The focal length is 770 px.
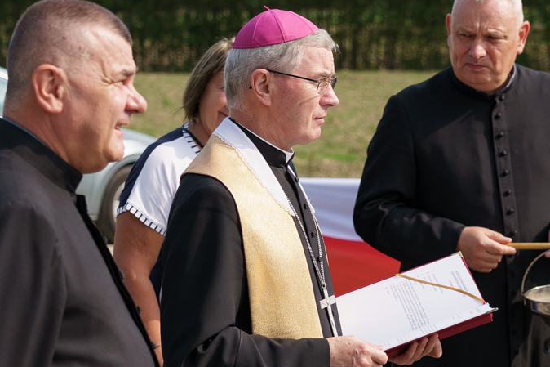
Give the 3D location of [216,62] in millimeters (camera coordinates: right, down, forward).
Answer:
(-244, -506, 3245)

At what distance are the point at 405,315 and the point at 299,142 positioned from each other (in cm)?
61

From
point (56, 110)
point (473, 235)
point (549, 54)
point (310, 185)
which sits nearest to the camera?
point (56, 110)

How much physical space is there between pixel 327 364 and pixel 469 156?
5.09 ft

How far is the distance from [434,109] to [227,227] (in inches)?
66.3

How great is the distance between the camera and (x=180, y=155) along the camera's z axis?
310cm

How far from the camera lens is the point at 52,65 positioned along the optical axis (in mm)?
1620

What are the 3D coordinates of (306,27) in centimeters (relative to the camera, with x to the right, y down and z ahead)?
(9, -47, 232)

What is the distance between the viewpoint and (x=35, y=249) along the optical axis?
1.47 metres

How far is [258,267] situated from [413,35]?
25.7 metres

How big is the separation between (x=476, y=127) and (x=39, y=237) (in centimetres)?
231

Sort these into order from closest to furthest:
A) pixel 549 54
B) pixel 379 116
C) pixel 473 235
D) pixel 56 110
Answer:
pixel 56 110
pixel 473 235
pixel 379 116
pixel 549 54

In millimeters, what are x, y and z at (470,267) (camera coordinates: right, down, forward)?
(784, 337, 3059)

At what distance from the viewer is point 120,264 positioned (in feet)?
9.60

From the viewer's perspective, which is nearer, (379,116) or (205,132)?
(205,132)

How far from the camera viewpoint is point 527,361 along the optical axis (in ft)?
10.4

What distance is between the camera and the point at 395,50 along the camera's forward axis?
26.7 m

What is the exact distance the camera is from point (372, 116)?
16.2m

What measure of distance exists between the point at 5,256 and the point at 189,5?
28.0m

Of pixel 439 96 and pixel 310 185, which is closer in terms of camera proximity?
pixel 439 96

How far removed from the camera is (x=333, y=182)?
5.50 meters

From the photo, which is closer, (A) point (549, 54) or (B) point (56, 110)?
(B) point (56, 110)

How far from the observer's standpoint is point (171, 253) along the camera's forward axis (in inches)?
79.9
